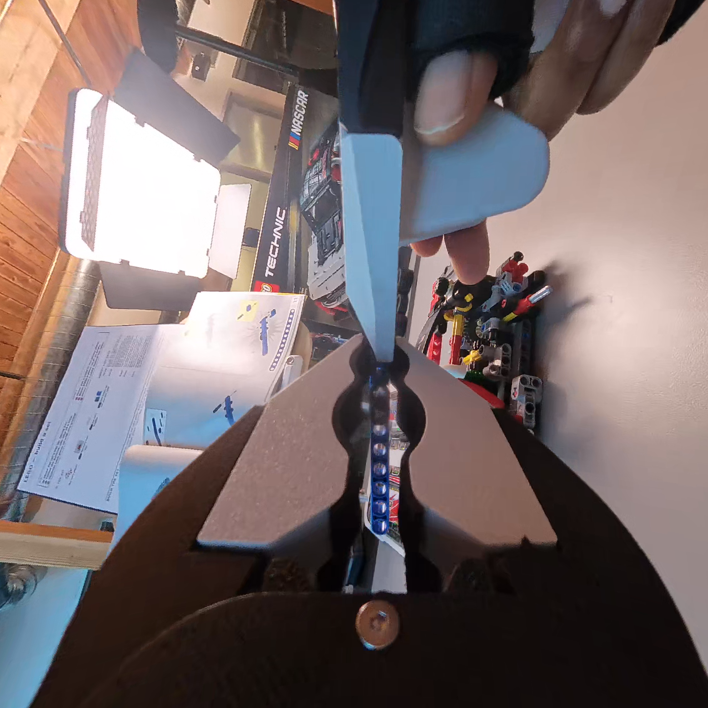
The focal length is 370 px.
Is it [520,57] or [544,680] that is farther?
[520,57]

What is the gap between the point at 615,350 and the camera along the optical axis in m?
0.164

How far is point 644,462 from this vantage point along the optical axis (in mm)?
136

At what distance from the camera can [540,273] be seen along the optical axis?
23.3 cm

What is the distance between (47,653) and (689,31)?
485.3 cm

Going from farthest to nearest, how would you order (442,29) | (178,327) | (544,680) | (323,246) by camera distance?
(323,246) > (178,327) > (442,29) > (544,680)

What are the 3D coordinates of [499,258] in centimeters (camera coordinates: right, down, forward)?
(12.6, -7.9, 30.6)

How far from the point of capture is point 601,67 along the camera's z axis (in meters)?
0.117

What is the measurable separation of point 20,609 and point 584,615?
15.418 ft

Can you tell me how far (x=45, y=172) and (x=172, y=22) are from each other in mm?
2347

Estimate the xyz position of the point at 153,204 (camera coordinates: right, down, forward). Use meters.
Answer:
(-0.313, -0.234, 0.628)

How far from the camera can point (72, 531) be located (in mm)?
2358

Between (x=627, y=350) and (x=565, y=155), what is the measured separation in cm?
15.6

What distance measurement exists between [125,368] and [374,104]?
2.124 feet

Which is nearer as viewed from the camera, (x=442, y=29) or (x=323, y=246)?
(x=442, y=29)

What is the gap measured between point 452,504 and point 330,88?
1.424 meters

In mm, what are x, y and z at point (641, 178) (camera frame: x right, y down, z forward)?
(141, -85, 173)

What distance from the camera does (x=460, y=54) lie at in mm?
89

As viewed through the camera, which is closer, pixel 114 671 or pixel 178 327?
pixel 114 671

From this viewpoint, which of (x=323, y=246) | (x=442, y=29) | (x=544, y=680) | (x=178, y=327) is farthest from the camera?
(x=323, y=246)

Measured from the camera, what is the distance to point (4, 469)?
8.870 ft

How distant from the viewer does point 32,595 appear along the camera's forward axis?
3214 millimetres

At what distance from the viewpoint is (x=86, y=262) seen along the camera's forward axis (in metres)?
3.144
